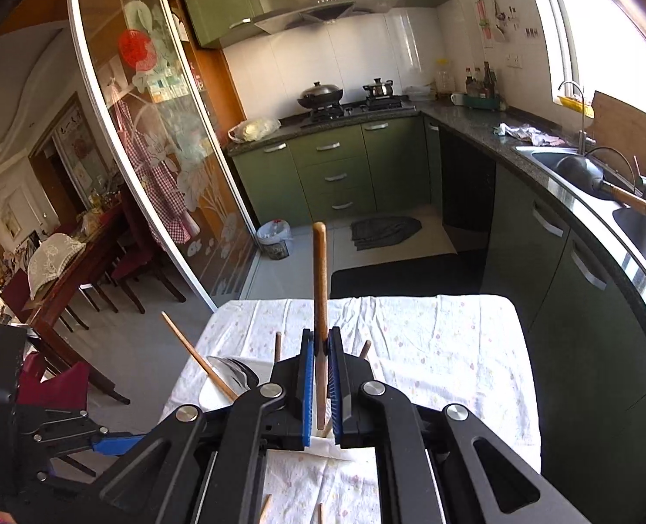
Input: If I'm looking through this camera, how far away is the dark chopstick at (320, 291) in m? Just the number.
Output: 0.12
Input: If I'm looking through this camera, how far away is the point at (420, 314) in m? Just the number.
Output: 0.42
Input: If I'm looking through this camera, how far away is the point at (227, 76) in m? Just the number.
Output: 1.67
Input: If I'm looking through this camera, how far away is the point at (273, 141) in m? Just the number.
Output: 1.57
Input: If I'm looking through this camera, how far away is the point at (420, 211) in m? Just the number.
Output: 1.88
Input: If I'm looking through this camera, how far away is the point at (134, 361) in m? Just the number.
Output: 1.43
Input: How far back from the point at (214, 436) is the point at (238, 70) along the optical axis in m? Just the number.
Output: 1.62
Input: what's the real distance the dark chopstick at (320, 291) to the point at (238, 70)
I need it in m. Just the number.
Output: 2.30
